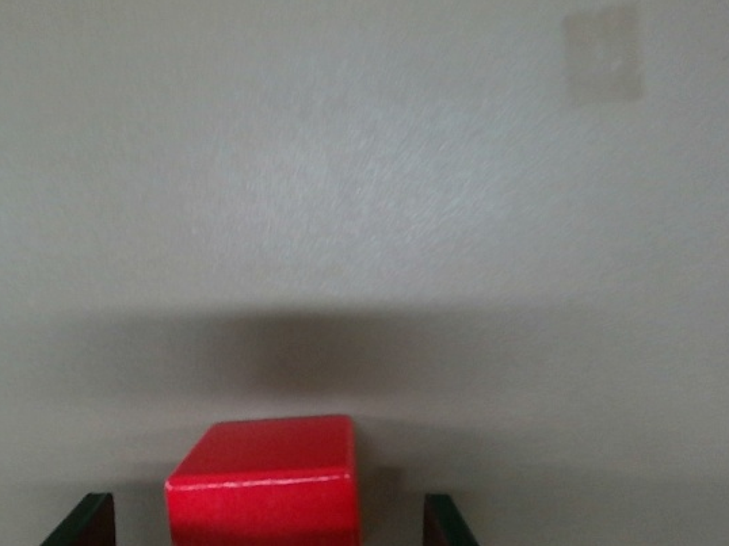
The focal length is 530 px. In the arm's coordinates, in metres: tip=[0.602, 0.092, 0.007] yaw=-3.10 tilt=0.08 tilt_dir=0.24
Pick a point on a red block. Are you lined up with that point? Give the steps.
Red block: pixel (260, 519)
Spot straight below the gripper: (270, 506)
Gap right in the image ~ 0.003 m
Gap up in the image ~ 0.014 m (measured parallel to the ground, though from here the point appears below the landing spot)
Image right, in the arm's axes = (cos(yaw), sin(yaw)) = (cos(-3.10), sin(-3.10)) = (-0.999, -0.042)
Image up, in the arm's axes = (-sin(yaw), cos(yaw)) = (0.042, -0.999)
Move = gap right * image right + gap up * image up = 0.003 * (-0.999, -0.042) + 0.014 * (0.042, -0.999) = (-0.002, -0.014) m
Goal = tip + move = (0.602, 0.092) + (-0.002, -0.014) = (0.600, 0.078) m
Length of the move = sqrt((-0.002)**2 + (-0.014)**2) = 0.014 m
Lined up (within 0.02 m)? 0.014 < 0.02, so yes
